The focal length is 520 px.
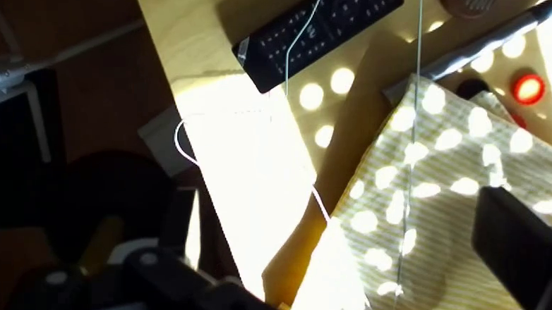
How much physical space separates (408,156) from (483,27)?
0.150m

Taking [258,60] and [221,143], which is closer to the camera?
[258,60]

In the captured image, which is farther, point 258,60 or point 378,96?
point 378,96

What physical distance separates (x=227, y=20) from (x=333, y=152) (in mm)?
172

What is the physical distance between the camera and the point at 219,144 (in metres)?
0.525

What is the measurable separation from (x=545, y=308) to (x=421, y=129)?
1.383 feet

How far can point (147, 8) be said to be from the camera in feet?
1.580

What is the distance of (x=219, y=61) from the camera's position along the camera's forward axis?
0.504 metres

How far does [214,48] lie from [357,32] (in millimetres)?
136

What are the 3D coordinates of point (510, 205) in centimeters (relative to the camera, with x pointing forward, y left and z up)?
(14.6, -6.3, -1.4)

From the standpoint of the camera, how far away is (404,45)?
51.8 centimetres

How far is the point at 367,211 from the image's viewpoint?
1.702ft

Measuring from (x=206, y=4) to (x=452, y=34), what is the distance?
0.797ft

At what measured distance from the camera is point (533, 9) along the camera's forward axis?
0.509 metres

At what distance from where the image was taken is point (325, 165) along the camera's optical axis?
0.541 metres

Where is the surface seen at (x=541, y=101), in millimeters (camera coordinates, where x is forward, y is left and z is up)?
(548, -270, 55)

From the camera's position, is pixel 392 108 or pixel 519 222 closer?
pixel 519 222

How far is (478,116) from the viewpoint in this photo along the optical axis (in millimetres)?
508

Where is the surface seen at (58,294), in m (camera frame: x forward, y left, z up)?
(0.098, 0.042, -0.027)

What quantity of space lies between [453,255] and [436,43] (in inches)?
8.43

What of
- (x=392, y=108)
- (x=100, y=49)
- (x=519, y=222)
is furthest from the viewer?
(x=100, y=49)

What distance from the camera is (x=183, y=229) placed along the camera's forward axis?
129 mm

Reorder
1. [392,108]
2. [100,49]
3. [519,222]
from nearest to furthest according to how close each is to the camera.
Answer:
[519,222] → [392,108] → [100,49]
